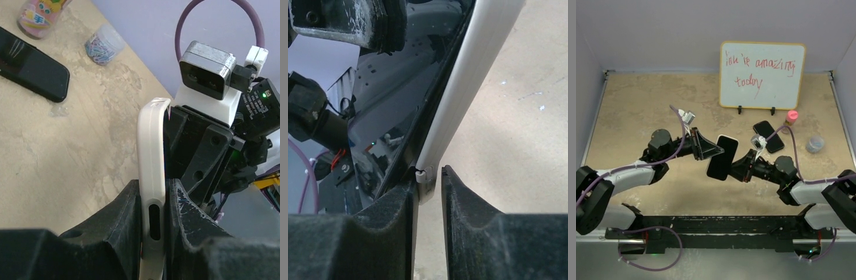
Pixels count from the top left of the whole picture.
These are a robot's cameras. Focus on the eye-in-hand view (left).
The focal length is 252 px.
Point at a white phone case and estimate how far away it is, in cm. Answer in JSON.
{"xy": [150, 146], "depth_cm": 10.9}
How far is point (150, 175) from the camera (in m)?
0.111
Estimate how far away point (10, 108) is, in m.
0.309
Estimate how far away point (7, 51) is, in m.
0.330
